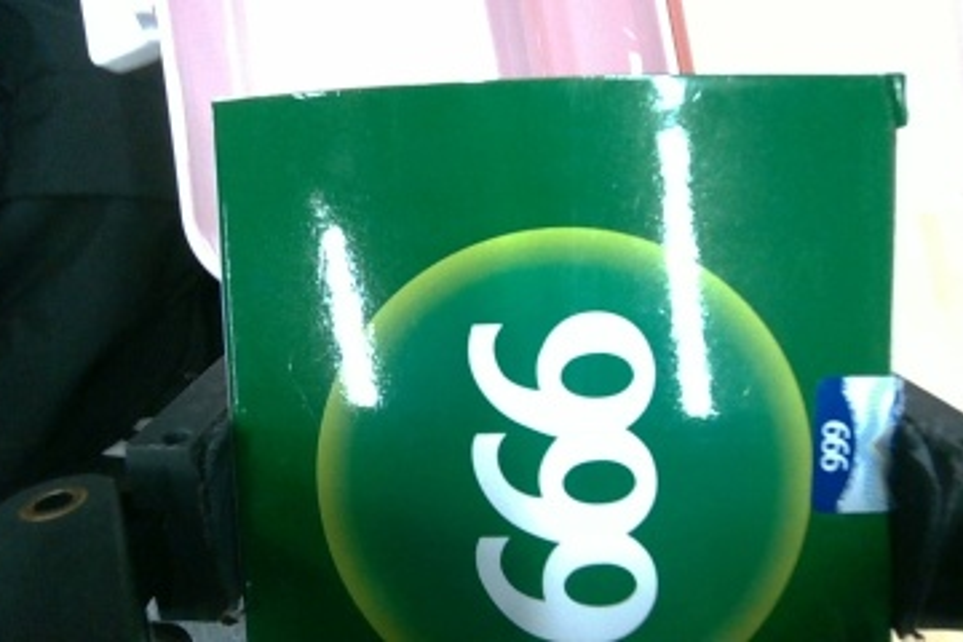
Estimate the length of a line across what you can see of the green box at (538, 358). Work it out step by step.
Real size ≈ 7.7 cm
Edge pixels: (229, 360), (890, 357)
Size in pixels = √((890 - 229)² + (360 - 357)²) = 661 px
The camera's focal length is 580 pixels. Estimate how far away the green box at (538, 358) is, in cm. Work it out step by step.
Distance from the camera = focal length × real size / size in pixels = 580 × 7.7 / 661 = 6.8 cm
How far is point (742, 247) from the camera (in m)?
0.065
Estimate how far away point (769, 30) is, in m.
0.305
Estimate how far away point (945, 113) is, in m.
0.254
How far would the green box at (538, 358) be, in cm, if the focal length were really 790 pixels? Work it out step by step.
Distance from the camera = focal length × real size / size in pixels = 790 × 7.7 / 661 = 9.2 cm
